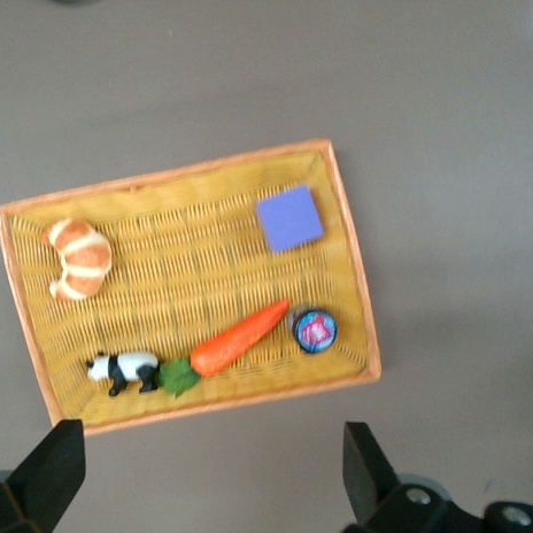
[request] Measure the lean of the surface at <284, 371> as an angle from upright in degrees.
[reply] 44
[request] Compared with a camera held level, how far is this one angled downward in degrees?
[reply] 87
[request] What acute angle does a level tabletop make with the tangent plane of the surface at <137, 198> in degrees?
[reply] 65
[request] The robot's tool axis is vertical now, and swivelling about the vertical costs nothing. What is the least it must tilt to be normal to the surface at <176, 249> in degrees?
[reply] 0
